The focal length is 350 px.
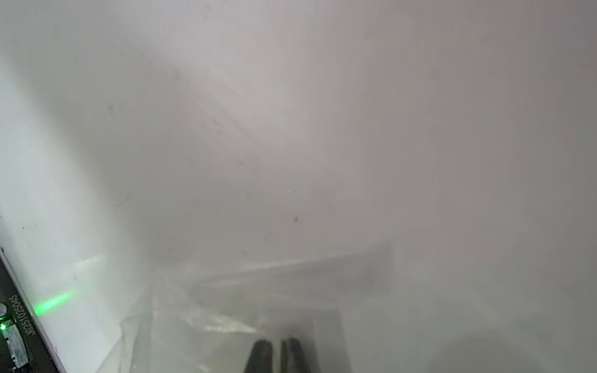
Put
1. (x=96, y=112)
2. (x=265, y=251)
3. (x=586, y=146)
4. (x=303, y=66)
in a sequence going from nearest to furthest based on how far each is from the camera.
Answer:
(x=586, y=146), (x=303, y=66), (x=265, y=251), (x=96, y=112)

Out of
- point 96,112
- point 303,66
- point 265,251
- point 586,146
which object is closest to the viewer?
point 586,146

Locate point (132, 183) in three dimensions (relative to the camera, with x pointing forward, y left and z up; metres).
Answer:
(0.121, 0.059, 0.001)

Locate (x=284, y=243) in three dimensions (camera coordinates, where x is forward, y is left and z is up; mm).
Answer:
(84, 4, -12)

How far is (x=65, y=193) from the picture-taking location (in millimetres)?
162

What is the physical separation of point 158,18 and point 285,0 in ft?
0.142

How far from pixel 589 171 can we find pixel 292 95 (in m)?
0.047

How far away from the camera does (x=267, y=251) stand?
88 mm

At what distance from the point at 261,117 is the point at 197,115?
0.075ft

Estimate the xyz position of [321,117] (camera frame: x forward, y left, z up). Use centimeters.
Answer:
(6.9, -0.4, 1.3)

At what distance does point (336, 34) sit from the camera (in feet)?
0.203

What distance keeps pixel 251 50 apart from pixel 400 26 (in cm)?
3.2

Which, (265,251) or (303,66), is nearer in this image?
(303,66)

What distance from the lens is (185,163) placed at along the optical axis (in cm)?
9.9

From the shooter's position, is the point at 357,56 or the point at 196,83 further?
the point at 196,83

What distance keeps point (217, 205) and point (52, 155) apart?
11.9 centimetres

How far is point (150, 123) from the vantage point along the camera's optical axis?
10.5 cm

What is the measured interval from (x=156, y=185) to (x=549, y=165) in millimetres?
100

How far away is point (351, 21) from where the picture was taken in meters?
0.060

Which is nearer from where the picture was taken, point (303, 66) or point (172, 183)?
point (303, 66)

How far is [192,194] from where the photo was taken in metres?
0.101

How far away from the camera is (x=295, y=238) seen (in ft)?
0.267

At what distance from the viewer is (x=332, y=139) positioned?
69mm
